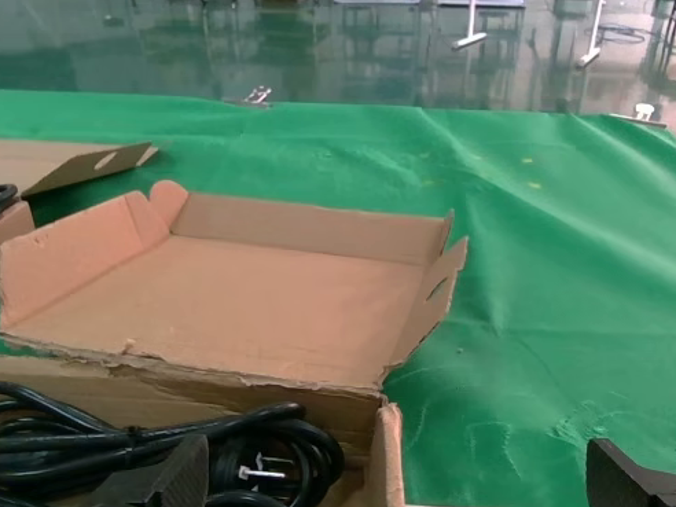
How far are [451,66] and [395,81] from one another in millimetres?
400

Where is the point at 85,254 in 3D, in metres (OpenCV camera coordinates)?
(-0.174, 0.001, 0.387)

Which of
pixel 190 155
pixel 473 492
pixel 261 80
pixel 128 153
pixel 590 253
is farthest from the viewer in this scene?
pixel 261 80

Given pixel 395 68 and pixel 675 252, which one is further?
pixel 395 68

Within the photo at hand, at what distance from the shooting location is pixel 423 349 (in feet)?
1.125

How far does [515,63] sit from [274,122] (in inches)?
106.78

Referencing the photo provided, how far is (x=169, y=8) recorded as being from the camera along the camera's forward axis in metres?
4.329

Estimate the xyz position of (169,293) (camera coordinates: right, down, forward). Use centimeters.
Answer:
(-11.2, 2.6, 37.2)

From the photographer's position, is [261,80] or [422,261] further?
[261,80]

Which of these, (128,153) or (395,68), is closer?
(128,153)

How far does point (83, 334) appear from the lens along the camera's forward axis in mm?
322

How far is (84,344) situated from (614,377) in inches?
12.06

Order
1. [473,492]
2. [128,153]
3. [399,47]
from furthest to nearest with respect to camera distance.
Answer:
[399,47] → [128,153] → [473,492]

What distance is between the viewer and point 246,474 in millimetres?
243

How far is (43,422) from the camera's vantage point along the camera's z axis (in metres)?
0.289

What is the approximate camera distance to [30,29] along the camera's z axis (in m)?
3.888

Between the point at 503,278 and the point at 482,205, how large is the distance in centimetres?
11.0

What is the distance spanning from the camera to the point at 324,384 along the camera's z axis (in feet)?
0.875

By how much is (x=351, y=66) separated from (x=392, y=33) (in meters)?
0.721

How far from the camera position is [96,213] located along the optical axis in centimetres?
40.0

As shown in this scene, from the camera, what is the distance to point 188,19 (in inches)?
156.96

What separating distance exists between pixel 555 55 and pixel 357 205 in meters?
3.113

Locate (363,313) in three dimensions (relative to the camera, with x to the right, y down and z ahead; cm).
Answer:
(1.7, 3.9, 35.4)
